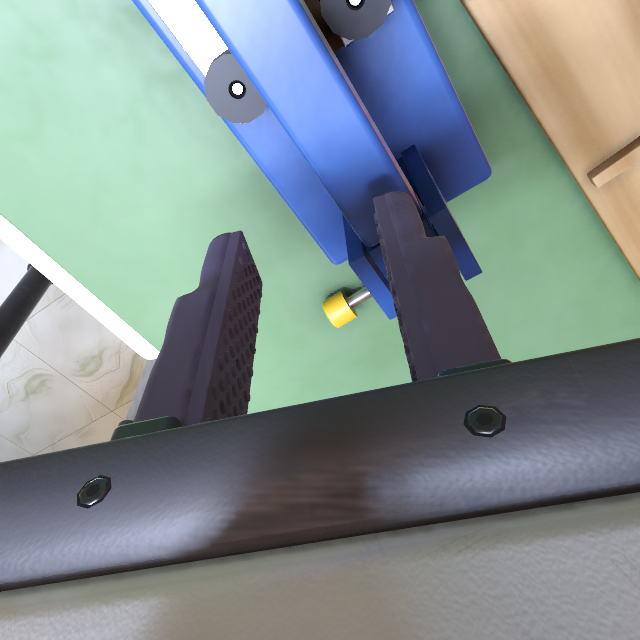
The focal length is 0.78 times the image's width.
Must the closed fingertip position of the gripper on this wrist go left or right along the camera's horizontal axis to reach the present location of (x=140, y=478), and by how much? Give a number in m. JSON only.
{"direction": "left", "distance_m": 0.022}

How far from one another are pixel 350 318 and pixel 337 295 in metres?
0.017

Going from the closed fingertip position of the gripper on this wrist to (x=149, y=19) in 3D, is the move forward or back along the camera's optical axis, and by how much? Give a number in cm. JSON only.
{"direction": "forward", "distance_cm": 4.3}

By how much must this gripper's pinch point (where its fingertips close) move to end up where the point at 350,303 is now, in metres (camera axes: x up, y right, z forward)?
(-0.013, 0.021, 0.172)

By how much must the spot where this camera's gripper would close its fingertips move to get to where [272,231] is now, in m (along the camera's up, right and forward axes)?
(0.030, -0.027, 0.154)

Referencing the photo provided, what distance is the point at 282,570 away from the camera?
51 mm

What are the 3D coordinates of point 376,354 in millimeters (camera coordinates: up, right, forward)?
(-25, 41, 368)

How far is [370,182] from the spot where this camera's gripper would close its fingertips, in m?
0.034

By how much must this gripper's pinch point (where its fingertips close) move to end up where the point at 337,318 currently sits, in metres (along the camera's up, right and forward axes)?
(-0.022, 0.013, 0.170)

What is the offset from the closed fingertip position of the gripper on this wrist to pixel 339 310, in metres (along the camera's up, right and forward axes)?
(-0.017, 0.014, 0.168)

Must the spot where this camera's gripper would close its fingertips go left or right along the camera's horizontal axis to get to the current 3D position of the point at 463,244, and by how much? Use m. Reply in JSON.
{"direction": "right", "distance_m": 0.053}

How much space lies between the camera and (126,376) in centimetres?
157.7

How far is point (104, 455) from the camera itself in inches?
2.78

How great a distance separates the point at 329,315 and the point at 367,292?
0.093 feet

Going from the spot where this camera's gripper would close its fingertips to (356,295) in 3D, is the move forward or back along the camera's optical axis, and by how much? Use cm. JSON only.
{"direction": "forward", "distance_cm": 17.2}

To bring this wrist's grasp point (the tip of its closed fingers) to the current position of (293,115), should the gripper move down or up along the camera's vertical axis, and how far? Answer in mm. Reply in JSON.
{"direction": "up", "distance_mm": 40}

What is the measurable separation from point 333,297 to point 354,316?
18 millimetres

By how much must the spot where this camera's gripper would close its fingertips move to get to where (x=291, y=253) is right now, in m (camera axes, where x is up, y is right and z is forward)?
(0.018, -0.016, 0.164)

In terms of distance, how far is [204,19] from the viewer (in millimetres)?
188

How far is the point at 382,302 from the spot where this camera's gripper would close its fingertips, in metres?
0.055
